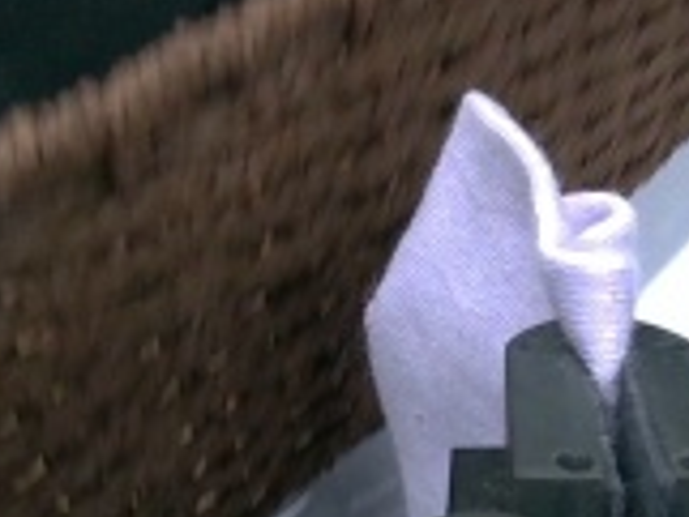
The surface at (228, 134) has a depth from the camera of 14.9 centimeters.
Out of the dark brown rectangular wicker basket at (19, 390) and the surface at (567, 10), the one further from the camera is the surface at (567, 10).
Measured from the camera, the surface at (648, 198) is 28.5 centimeters away.
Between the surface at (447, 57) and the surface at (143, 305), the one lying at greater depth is the surface at (447, 57).
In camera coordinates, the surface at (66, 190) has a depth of 13.2 centimeters.
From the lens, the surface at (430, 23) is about 17.2 centimeters away.
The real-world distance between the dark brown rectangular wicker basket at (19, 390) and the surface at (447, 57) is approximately 9.6 centimeters.
